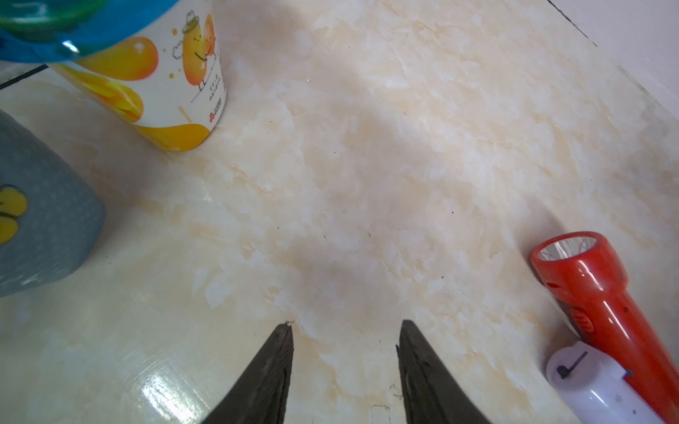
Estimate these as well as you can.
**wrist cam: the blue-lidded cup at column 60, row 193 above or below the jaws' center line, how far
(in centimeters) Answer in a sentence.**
Move 4.8 centimeters up.

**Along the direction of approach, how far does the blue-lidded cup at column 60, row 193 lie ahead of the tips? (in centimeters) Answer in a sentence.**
That'd be 2.5 centimeters.

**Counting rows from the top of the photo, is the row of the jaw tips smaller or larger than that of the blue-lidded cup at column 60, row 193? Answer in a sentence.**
The row number is larger for the jaw tips.

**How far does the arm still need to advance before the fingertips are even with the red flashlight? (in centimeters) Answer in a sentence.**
That'd be 6.2 centimeters.

